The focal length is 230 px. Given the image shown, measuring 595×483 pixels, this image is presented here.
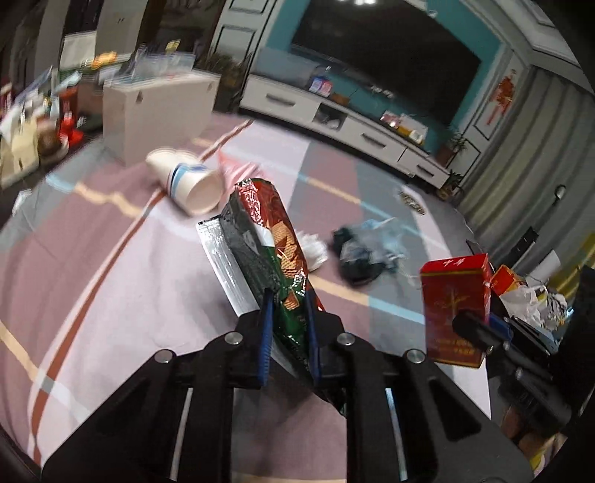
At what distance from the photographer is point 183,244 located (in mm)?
218

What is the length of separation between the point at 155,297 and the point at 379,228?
0.896 feet

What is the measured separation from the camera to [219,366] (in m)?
0.064

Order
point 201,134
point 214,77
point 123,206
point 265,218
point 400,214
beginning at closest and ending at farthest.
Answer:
point 265,218, point 123,206, point 214,77, point 201,134, point 400,214

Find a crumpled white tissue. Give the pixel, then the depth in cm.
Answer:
[312,249], 22.4 cm

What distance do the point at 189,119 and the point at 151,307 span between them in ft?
1.034

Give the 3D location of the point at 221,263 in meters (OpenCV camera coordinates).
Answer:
(-0.038, 0.014, 0.127)

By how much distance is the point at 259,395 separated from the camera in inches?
5.80

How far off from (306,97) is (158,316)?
71.49 inches

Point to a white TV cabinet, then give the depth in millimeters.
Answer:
(335, 112), 1642 millimeters

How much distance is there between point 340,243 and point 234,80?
1919 millimetres

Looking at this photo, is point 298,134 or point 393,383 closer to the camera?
point 393,383

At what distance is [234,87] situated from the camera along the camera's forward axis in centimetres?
153.6

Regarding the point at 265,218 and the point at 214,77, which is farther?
the point at 214,77

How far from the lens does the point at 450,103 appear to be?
1519mm

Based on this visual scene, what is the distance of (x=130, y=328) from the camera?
14.2 cm

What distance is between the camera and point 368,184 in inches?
18.97

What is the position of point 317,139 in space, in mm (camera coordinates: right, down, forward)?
(241, -842, 1796)

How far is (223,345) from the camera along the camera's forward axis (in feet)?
0.246

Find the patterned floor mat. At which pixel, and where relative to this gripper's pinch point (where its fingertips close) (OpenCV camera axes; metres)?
(112, 282), offset (-0.159, 0.005, 0.028)
